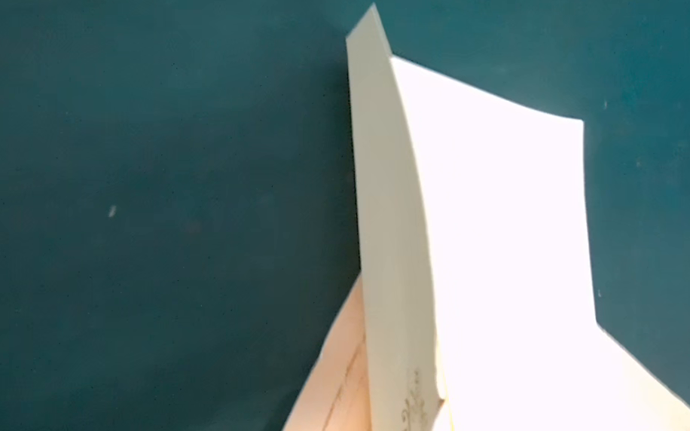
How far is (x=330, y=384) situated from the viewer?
0.457 ft

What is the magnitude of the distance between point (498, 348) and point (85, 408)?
0.385 ft

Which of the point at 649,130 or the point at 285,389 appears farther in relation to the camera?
the point at 649,130

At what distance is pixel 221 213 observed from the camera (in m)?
0.139

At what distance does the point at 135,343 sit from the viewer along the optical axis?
0.126 meters

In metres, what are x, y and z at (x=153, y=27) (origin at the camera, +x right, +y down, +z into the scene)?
(-0.046, -0.043, 0.142)

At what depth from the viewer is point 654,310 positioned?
0.666ft

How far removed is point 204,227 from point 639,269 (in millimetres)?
179

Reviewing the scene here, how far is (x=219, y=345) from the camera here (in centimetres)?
13.2

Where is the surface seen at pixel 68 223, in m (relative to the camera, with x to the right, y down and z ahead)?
(-0.060, 0.003, 0.126)

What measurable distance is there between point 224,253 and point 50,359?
4.2 centimetres

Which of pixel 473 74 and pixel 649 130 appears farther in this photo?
pixel 649 130

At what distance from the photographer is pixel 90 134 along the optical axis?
5.19 inches

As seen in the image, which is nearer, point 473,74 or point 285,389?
point 285,389

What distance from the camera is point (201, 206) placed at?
13.8 centimetres

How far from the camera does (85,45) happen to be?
0.135m

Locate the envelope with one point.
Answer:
(393, 260)
